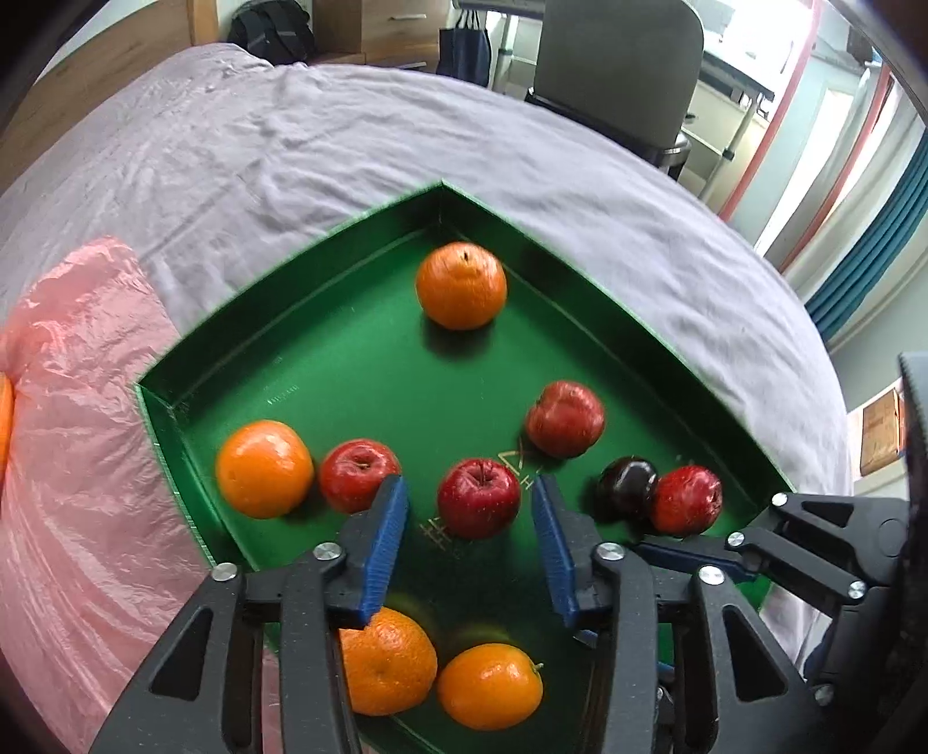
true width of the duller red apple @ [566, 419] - 31 mm.
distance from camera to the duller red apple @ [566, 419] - 140 mm.
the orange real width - 44 mm.
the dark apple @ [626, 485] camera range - 137 mm.
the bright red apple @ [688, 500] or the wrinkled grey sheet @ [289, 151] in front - The bright red apple.
